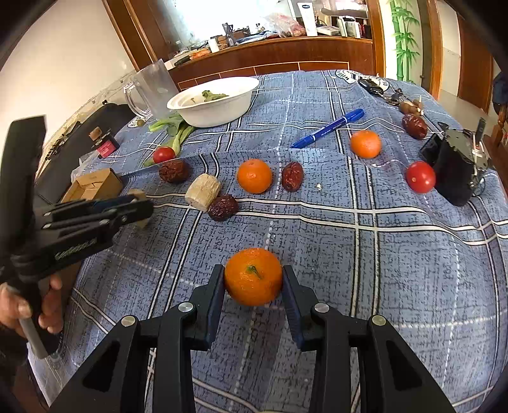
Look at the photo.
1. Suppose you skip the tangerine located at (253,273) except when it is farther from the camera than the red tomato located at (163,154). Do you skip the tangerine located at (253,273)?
Yes
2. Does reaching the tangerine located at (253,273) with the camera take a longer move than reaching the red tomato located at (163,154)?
No
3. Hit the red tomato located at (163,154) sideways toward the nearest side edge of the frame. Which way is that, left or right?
Left
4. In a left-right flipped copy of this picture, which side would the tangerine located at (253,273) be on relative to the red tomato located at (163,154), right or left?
Left
